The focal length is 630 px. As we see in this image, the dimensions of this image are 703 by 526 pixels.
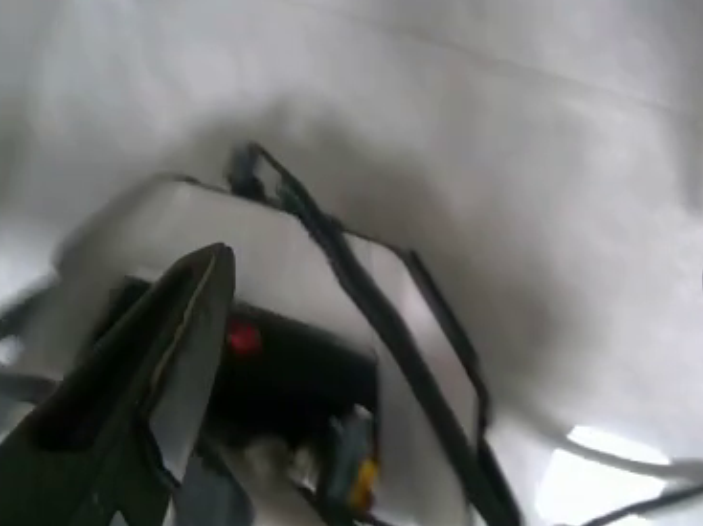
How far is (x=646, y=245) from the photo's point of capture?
679 mm

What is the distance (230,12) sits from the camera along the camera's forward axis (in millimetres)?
840

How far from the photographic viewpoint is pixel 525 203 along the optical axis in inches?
28.29

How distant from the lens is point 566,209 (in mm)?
705

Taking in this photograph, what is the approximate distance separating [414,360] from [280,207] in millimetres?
178

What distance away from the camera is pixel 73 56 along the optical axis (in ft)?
2.99

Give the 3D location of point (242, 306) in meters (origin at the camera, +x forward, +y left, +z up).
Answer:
(0.563, 0.093, -0.039)

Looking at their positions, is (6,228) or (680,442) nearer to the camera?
(680,442)

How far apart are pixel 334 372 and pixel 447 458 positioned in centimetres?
12.1

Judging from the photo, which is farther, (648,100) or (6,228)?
(6,228)

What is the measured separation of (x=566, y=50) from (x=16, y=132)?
73.0cm

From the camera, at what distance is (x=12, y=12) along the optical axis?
0.84m

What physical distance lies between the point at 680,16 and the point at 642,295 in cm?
32.3

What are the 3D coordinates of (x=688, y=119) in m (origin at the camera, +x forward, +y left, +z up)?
(0.671, -0.380, 0.163)

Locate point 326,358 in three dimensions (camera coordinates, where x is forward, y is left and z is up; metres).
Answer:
(0.540, 0.020, -0.082)

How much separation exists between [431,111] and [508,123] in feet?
0.31

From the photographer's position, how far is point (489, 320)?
0.73 m

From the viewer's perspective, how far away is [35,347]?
0.60m

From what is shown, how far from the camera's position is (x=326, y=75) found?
0.80 metres

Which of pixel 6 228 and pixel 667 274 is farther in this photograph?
pixel 6 228

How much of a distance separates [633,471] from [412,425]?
13.40 inches
